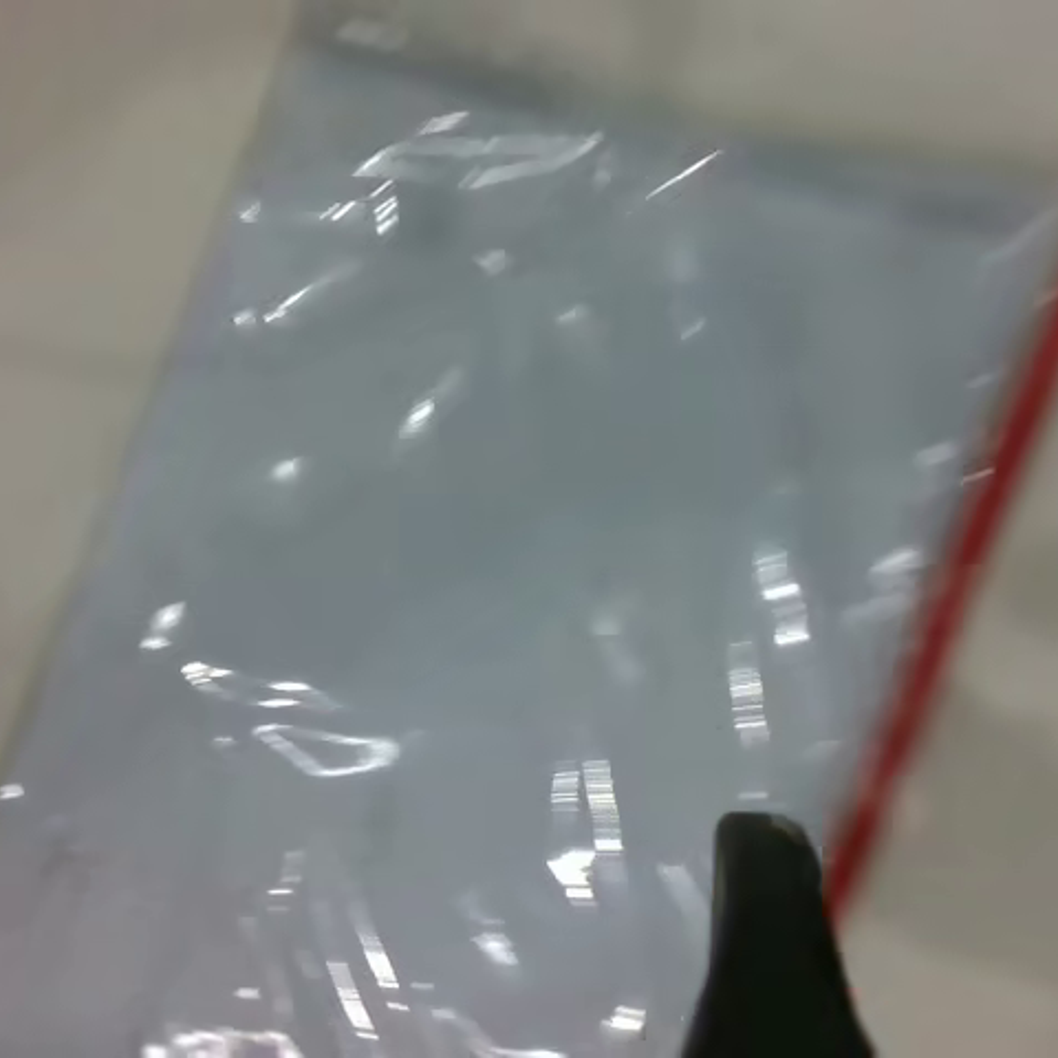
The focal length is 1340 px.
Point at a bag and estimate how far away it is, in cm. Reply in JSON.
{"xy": [543, 574], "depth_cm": 34.8}
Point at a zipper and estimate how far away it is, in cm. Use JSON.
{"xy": [979, 505], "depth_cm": 31.7}
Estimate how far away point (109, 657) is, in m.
0.387
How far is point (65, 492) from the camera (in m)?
0.394
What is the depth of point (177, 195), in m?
0.388
